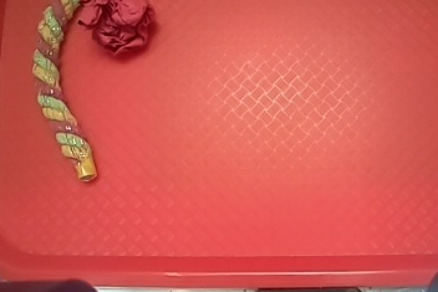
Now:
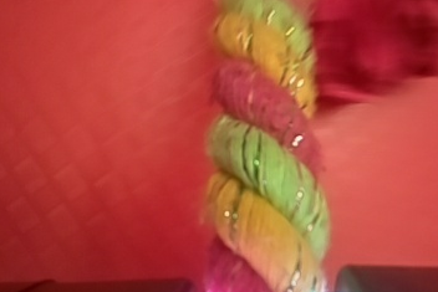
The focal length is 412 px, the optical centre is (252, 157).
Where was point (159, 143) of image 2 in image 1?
[88, 78]
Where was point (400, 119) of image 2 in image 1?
[183, 46]
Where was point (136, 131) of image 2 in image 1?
[79, 75]
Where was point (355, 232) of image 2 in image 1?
[173, 96]
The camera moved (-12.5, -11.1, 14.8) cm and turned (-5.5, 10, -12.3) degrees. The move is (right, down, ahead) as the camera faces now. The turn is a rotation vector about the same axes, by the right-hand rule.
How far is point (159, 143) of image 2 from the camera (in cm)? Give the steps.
In image 1: (88, 78)
Lens distortion: small
With the camera's turn undone = (88, 78) rotated by (5.5, -10, 12.3) degrees = (20, -19)
Shift in y = -19 - 143 = -162 px
Pixels from centre = -19 - 157 = -176 px
Depth = (focal length * move down - pixels from centre * move ahead) / shift = (412 * (-11.1) - (-176) * 14.8) / (-162) = (-4573.2 - (-2604.8)) / (-162) = -1968.4 / (-162) = 12.2 cm
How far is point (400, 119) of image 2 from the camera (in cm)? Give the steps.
In image 1: (183, 46)
Lens distortion: small
With the camera's turn undone = (183, 46) rotated by (5.5, -10, 12.3) degrees = (135, -24)
Shift in x = 135 - 400 = -265 px
Pixels from centre = 135 - 252 = -117 px
Depth = (focal length * move right - pixels from centre * move ahead) / shift = (412 * (-12.5) - (-117) * 14.8) / (-265) = (-5150 - (-1731.6)) / (-265) = -3418.4 / (-265) = 12.9 cm
